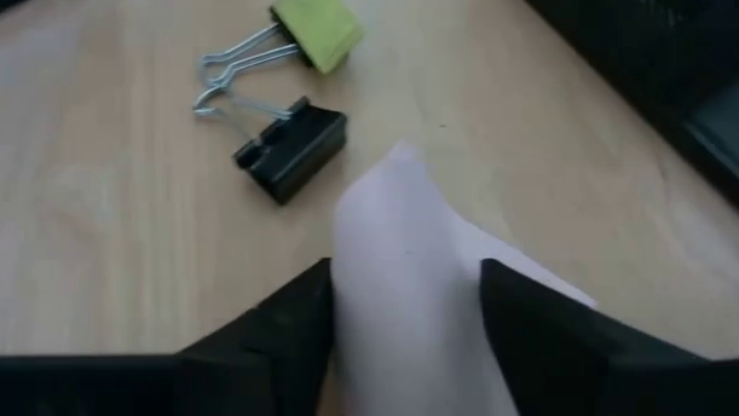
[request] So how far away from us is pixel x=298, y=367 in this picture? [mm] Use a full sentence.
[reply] The distance between the lens and pixel x=298, y=367 is 70 millimeters.
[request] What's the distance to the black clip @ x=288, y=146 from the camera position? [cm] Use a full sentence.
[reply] The estimated depth of the black clip @ x=288, y=146 from the camera is 10.6 centimeters.
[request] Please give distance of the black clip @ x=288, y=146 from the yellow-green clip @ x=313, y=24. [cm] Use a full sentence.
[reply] distance from the black clip @ x=288, y=146 to the yellow-green clip @ x=313, y=24 is roughly 4.9 centimeters
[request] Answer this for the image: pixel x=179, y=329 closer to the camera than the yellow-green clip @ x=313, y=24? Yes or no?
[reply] Yes.
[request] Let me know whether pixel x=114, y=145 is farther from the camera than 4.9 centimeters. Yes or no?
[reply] Yes.
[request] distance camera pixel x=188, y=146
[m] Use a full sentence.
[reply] The camera is separated from pixel x=188, y=146 by 0.110 meters.
